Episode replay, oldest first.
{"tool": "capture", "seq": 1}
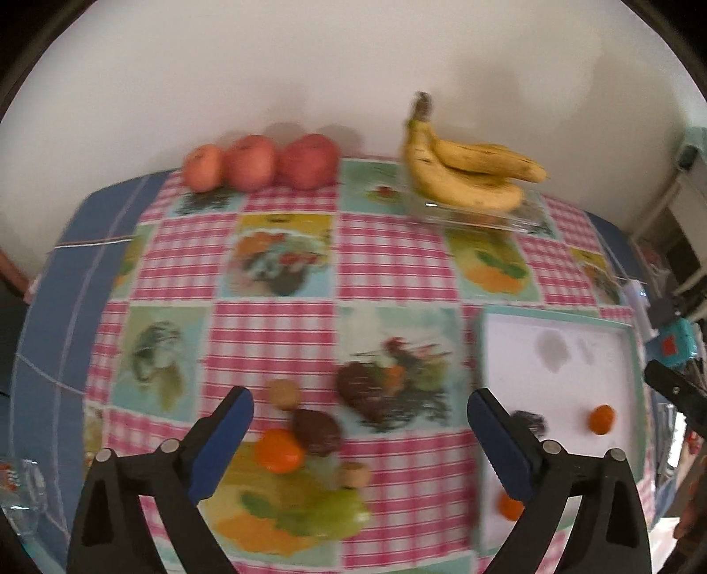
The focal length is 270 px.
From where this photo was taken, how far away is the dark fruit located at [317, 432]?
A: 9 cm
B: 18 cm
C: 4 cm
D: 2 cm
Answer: B
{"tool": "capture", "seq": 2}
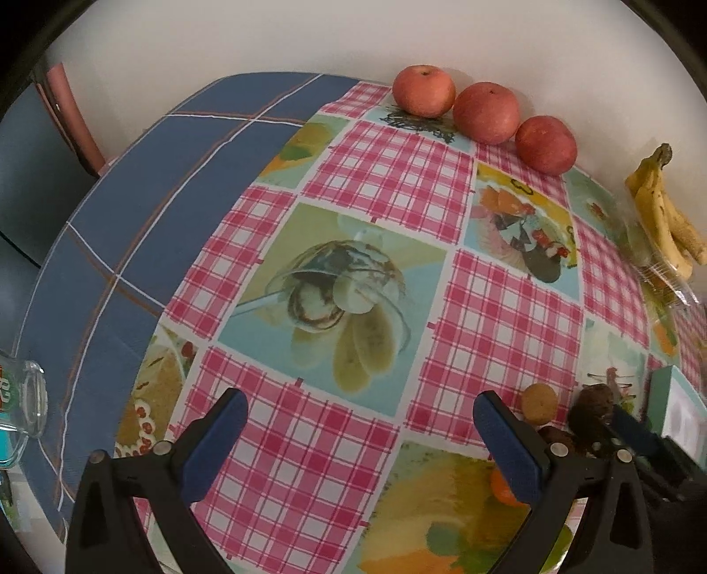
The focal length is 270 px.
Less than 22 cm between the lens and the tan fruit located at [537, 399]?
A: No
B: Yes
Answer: B
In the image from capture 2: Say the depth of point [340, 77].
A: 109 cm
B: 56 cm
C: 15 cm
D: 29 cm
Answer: D
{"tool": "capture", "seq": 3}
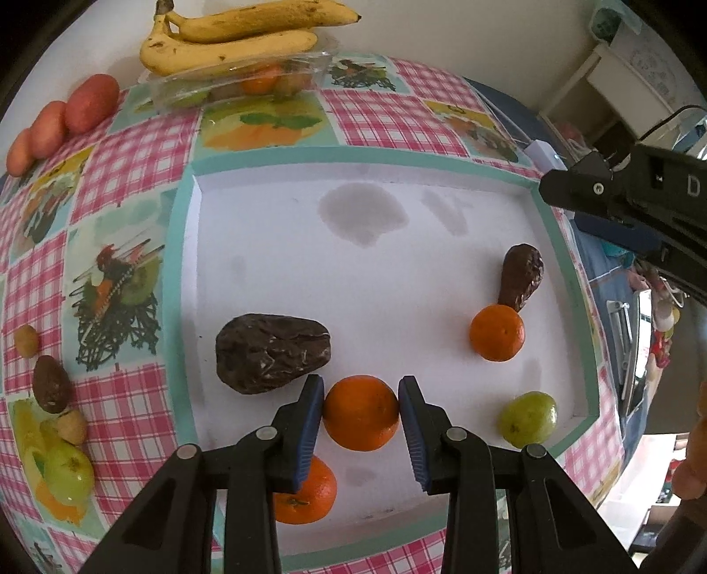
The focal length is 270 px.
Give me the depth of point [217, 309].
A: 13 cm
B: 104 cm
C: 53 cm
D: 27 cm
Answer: A
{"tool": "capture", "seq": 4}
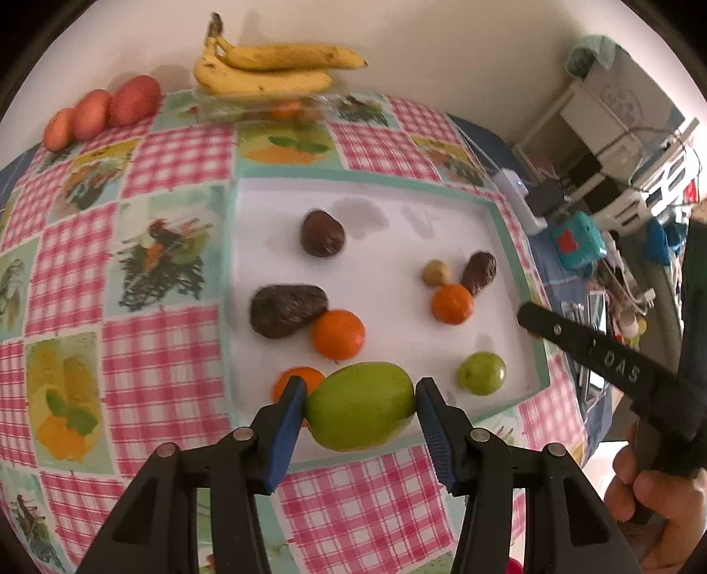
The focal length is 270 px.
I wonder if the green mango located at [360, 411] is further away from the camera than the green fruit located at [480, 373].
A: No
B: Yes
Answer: A
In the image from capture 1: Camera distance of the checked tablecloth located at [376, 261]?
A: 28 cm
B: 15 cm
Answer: A
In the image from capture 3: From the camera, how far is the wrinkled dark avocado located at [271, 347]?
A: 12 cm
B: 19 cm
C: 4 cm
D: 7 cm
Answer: A
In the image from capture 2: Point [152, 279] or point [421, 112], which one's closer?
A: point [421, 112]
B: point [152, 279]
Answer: B
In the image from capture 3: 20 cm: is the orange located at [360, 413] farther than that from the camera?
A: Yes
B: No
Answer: B
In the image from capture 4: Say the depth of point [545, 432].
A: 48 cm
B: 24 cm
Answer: B
